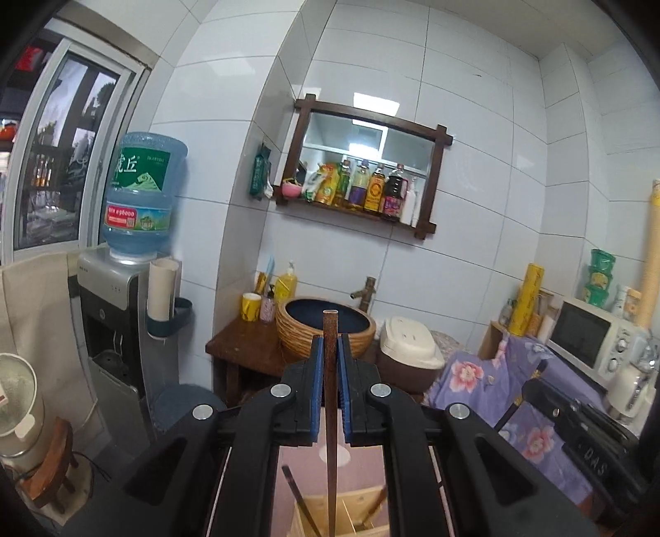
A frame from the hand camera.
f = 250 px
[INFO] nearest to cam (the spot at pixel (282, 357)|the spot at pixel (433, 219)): The spot at pixel (282, 357)
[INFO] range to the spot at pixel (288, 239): 1171 mm
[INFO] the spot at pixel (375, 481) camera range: 402 mm
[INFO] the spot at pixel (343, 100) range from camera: 1029 mm
